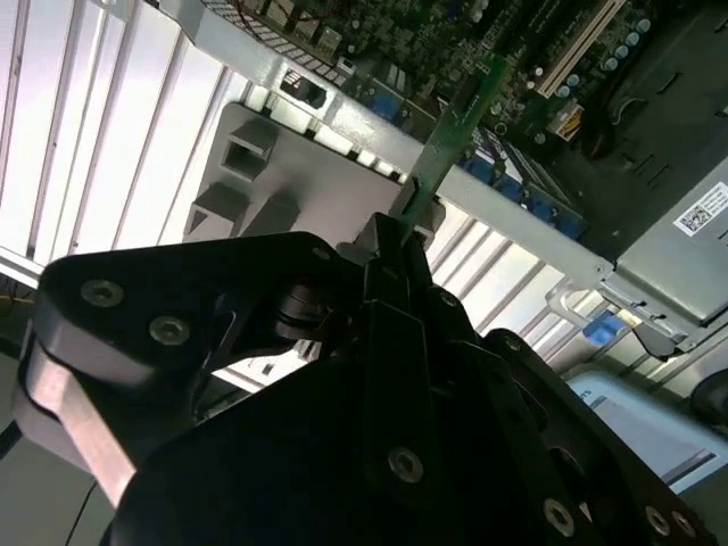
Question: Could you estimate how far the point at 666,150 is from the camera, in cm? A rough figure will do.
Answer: about 24 cm

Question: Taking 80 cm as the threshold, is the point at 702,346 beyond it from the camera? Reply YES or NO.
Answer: NO

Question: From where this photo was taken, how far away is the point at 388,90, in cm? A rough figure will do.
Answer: about 23 cm

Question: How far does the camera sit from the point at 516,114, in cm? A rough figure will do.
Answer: about 33 cm

